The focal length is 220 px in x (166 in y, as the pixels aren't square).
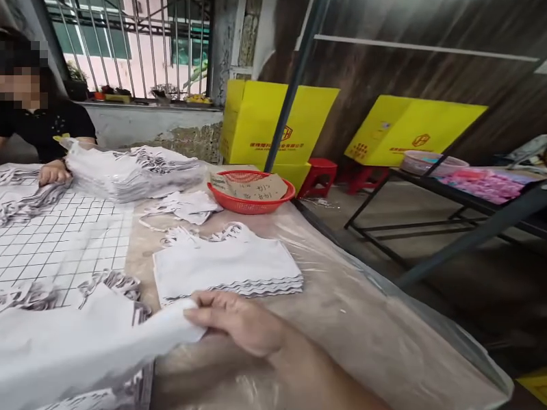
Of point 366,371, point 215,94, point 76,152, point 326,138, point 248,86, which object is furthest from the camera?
point 326,138

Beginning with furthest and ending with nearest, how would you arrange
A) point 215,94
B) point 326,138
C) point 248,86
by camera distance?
point 326,138 > point 215,94 > point 248,86

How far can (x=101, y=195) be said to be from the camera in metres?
0.682

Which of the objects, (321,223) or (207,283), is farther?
(321,223)

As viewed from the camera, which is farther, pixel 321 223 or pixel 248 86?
pixel 248 86

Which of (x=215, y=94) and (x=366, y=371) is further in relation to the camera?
(x=215, y=94)

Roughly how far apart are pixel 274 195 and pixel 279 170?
1.040 meters

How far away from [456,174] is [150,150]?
5.591 feet

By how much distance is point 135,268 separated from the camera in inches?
17.28

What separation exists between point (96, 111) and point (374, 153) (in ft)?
8.145

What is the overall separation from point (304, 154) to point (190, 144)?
0.989m

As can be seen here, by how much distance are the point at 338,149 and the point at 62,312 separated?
2.739m

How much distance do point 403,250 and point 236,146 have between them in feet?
4.858

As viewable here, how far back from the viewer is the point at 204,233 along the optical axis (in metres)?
0.606

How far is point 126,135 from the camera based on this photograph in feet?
5.433

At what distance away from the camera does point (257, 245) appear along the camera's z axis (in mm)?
512

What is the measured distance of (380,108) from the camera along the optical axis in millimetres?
2155

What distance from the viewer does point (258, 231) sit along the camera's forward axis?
686 mm

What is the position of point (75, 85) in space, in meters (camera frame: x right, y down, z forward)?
(-1.501, -1.227, 1.448)

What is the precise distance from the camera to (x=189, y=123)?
1.811 metres

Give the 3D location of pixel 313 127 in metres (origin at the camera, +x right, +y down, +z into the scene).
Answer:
(0.267, -0.749, 1.783)

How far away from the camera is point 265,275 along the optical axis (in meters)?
0.459

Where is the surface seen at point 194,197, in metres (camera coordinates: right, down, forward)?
(-0.275, -0.034, 0.729)
